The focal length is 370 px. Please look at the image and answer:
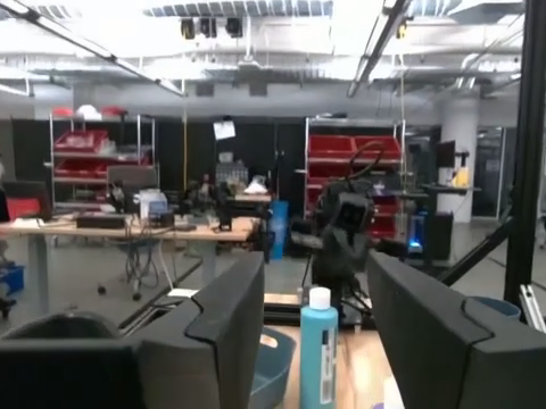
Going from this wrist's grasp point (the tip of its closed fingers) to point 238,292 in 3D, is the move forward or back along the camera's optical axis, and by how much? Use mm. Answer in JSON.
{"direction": "back", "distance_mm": 30}

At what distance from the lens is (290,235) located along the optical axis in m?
0.588

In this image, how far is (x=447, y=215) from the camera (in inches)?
156.74

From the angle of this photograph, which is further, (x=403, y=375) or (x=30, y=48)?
(x=30, y=48)

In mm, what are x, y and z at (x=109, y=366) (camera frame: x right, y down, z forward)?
(-16, 15, 35)

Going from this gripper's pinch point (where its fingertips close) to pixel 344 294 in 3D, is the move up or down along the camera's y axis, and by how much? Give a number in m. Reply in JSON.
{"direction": "down", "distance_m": 0.170}

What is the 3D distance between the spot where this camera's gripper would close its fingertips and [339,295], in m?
0.673

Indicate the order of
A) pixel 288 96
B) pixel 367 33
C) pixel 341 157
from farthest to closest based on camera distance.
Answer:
1. pixel 288 96
2. pixel 341 157
3. pixel 367 33

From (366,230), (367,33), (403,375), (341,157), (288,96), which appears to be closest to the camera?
(403,375)

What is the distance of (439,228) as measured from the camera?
399.7 centimetres

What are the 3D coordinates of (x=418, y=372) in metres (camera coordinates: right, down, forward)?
(0.030, 0.035, 0.074)

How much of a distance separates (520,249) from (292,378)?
498mm

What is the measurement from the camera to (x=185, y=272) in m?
3.829

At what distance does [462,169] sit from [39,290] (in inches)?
158.96

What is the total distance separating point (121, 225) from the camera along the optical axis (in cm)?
217.8

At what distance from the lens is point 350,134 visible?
4.810 metres

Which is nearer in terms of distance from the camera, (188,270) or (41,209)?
(41,209)

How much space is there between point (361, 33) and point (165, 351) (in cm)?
477.3

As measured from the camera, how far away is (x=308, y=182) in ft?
15.277

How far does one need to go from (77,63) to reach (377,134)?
4028 mm

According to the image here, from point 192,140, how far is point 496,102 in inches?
164.33

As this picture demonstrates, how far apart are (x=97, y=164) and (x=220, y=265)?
225.9 cm

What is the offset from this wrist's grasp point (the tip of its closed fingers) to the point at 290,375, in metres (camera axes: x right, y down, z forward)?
(0.014, 0.250, 0.465)

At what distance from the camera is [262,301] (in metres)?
0.098

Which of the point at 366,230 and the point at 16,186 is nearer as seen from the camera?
the point at 366,230

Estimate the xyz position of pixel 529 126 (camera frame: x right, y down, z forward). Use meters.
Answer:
(0.487, -0.148, 0.677)

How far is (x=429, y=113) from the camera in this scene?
16.329ft
